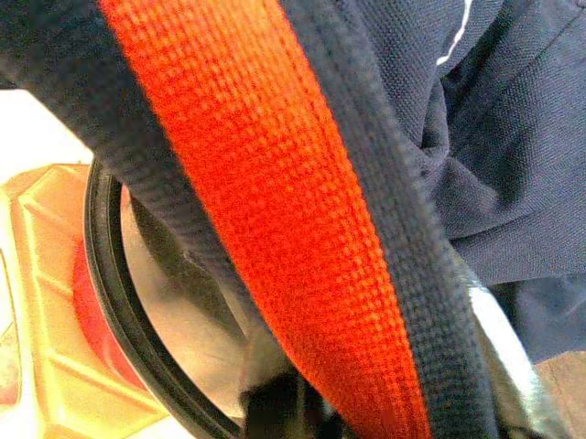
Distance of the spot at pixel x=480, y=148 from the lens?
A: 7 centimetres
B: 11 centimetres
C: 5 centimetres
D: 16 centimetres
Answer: B: 11 centimetres
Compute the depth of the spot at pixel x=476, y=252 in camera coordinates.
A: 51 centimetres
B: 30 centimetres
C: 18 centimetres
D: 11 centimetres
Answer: D: 11 centimetres
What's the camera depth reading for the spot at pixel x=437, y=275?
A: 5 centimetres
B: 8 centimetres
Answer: A: 5 centimetres
